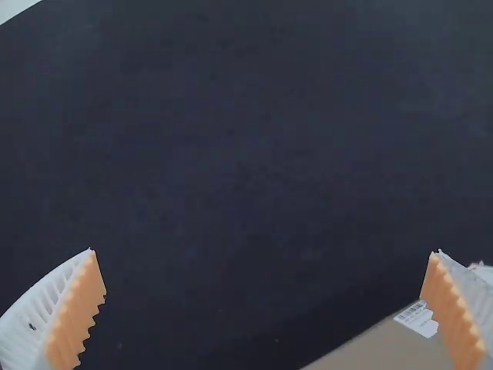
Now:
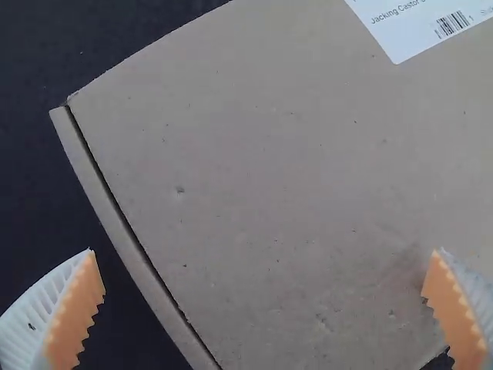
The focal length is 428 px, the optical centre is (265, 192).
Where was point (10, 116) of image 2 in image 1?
[158, 340]
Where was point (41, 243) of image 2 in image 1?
out of view
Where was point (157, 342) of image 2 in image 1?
out of view
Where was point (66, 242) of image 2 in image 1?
out of view
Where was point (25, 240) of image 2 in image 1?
out of view
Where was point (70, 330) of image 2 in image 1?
on the gripper
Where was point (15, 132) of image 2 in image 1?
[164, 353]
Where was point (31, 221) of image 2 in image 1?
out of view
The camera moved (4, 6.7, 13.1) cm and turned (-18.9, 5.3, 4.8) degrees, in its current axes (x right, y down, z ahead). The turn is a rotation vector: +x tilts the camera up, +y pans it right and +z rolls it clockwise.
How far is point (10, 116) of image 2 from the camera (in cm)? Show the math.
Same point in image 1: (158, 340)
Lens distortion: too large to triangulate
Depth by eye: about 20.7 cm
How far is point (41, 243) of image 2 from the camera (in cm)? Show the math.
Same point in image 1: out of view, so can't triangulate
Depth by eye: about 19.8 cm
